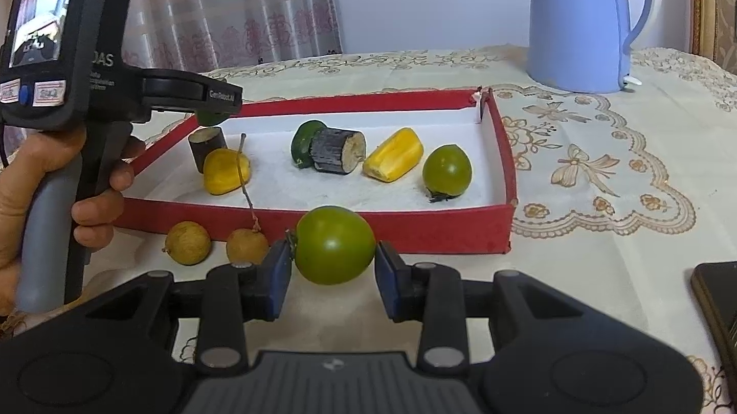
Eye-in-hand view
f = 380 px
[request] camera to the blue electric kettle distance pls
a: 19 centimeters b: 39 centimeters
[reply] b: 39 centimeters
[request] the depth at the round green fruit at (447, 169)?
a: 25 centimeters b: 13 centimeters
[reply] a: 25 centimeters
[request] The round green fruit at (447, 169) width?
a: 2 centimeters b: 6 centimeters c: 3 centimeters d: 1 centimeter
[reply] c: 3 centimeters
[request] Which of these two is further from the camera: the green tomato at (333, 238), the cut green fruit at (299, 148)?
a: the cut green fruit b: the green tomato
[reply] a: the cut green fruit
